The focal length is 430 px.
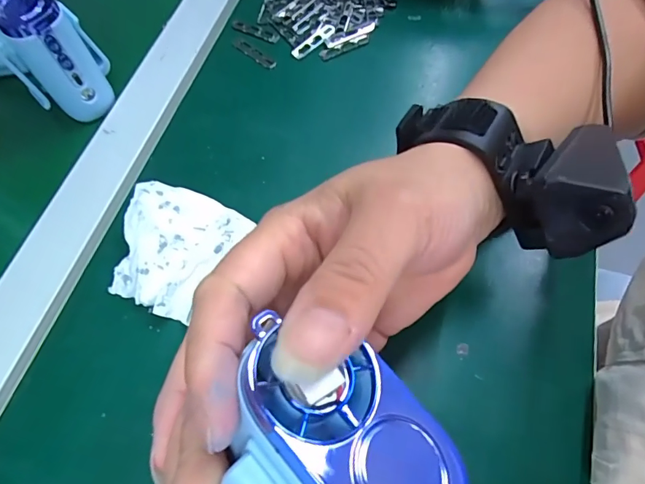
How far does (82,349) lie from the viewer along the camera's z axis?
0.24m

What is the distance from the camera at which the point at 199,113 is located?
1.032ft

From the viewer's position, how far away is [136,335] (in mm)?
244

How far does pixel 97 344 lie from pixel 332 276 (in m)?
0.19

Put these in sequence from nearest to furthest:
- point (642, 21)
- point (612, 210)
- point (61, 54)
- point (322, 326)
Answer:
point (322, 326), point (612, 210), point (642, 21), point (61, 54)

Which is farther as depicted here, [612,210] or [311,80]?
[311,80]

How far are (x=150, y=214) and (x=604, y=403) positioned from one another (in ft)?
0.84

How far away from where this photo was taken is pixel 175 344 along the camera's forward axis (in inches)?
9.56

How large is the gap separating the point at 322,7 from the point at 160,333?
29.2 cm

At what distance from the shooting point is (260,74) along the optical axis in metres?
0.33

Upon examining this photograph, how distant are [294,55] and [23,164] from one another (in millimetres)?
222

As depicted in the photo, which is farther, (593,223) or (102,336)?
(102,336)

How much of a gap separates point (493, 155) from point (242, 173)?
17.0cm

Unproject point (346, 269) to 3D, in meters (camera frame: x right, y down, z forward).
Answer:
(0.006, 0.007, 0.115)

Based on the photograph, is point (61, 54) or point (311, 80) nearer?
point (61, 54)

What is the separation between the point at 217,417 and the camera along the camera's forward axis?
0.10 m

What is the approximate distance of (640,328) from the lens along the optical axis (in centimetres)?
19.5

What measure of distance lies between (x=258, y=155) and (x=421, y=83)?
13.6 cm

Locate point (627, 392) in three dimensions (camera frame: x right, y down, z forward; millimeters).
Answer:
(132, 65, 185)

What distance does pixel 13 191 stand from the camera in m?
0.32

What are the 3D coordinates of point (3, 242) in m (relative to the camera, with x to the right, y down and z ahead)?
(-0.245, 0.001, 0.330)

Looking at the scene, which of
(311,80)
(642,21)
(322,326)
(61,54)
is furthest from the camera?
(311,80)

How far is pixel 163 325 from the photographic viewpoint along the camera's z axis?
245 millimetres
